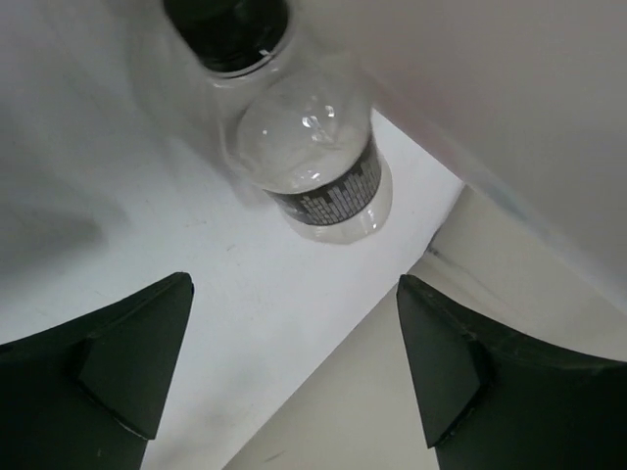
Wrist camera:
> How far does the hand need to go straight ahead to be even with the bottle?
1 inch
